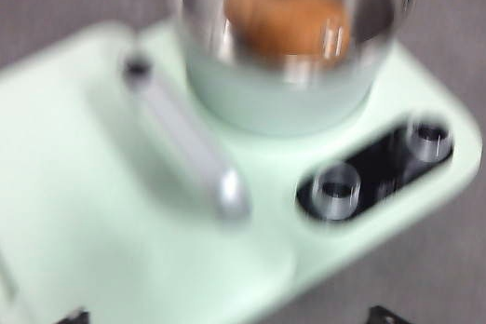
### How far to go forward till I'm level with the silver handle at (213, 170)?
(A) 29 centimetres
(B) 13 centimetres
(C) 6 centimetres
(B)

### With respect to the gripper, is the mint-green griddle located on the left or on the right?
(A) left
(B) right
(A)

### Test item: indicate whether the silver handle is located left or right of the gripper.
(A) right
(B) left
(B)

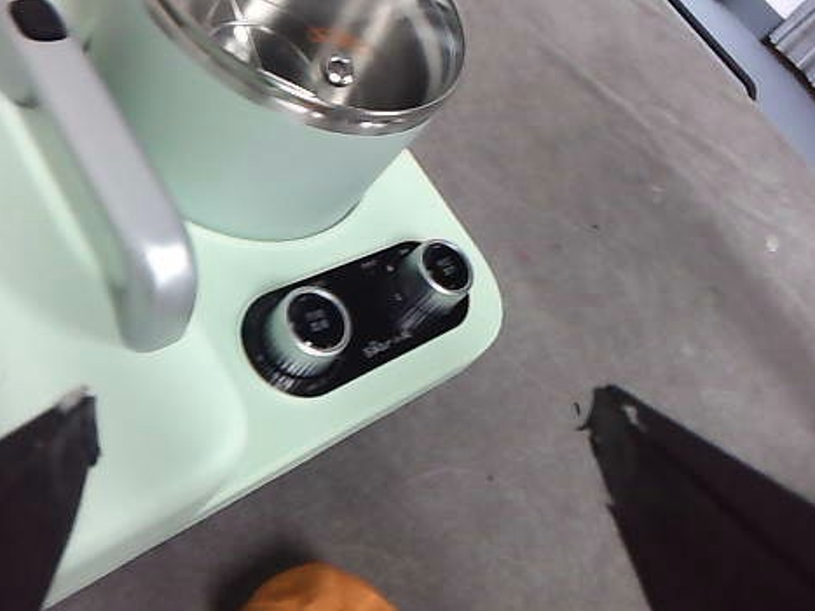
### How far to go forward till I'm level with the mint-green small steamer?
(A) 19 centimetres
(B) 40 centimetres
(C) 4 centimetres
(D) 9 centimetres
(A)

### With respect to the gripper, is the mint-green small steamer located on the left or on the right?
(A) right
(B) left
(B)

